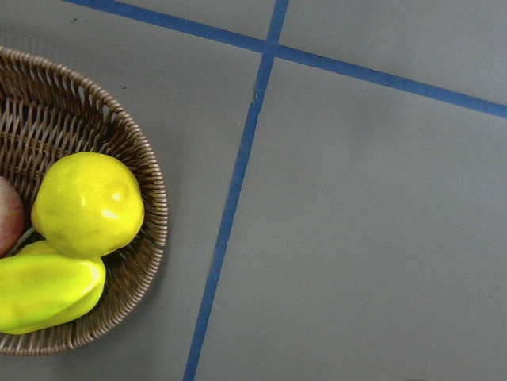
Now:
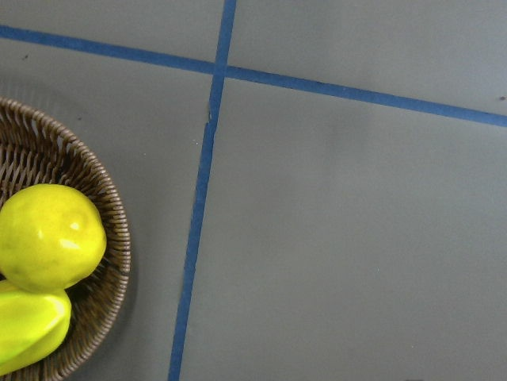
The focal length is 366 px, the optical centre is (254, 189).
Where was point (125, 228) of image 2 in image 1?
[164, 203]
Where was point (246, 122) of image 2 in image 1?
[292, 105]
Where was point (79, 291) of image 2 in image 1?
[113, 258]
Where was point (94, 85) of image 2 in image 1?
[141, 54]
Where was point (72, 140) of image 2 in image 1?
[119, 111]
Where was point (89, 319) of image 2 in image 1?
[122, 286]
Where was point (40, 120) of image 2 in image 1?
[88, 87]
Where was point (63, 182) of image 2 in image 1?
[105, 150]
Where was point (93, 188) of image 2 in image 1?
[134, 160]
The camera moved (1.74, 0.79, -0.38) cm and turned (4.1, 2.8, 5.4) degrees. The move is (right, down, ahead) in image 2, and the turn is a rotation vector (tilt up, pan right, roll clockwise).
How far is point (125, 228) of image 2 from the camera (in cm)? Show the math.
Same point in image 1: (164, 203)
Lens distortion: small
Corrected for the turn = (164, 203) rotated by (-4.1, -2.8, -5.4) degrees = (147, 239)
Disparity in x = 147 − 125 = 22 px
Pixels from centre = 147 − 254 = -107 px
Depth = (focal length × move right − pixels from centre × move ahead) ÷ disparity = (366 × 1.74 − (-107) × (-0.38)) ÷ 22 = (636.84 − 40.66) ÷ 22 = 596.18 ÷ 22 = 27.1 cm
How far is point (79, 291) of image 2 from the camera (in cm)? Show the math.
Same point in image 1: (113, 258)
Lens distortion: small
Corrected for the turn = (113, 258) rotated by (-4.1, -2.8, -5.4) degrees = (98, 302)
Disparity in x = 98 − 79 = 19 px
Pixels from centre = 98 − 254 = -156 px
Depth = (focal length × move right − pixels from centre × move ahead) ÷ disparity = (366 × 1.74 − (-156) × (-0.38)) ÷ 19 = (636.84 − 59.28) ÷ 19 = 577.56 ÷ 19 = 30.4 cm
